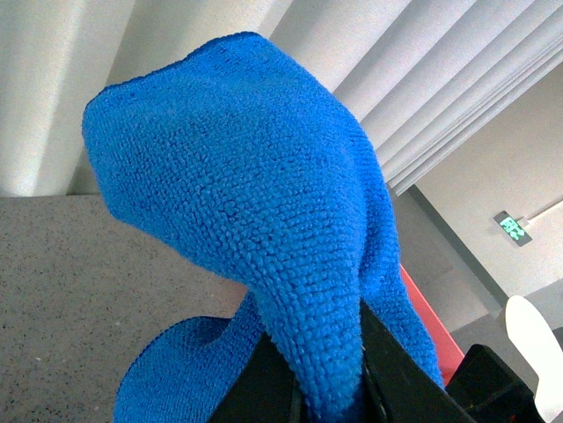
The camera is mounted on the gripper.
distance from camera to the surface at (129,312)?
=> About 387 mm
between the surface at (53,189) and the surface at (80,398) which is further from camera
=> The surface at (53,189)
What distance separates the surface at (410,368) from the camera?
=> About 66 mm
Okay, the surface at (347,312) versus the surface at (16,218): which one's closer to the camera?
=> The surface at (347,312)
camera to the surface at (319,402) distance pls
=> About 63 mm
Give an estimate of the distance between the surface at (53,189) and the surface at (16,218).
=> About 54 mm
